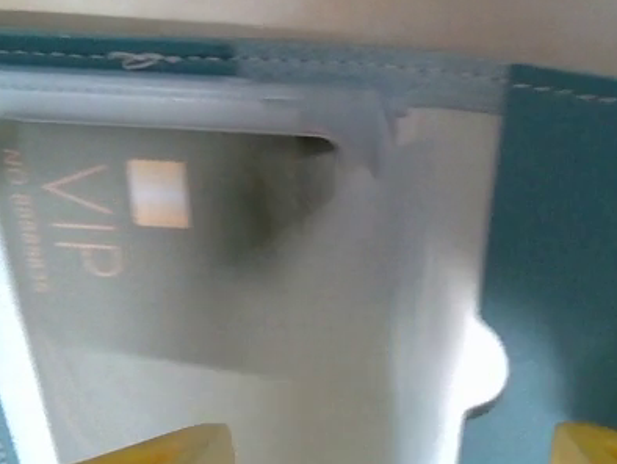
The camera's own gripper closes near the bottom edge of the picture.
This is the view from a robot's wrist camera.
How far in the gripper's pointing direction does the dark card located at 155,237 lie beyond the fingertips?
About 2.7 centimetres along the axis.
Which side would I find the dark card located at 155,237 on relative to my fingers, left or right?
Left.
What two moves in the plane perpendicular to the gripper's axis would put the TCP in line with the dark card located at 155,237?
Move the gripper 4.1 centimetres to the left and 2.3 centimetres up.
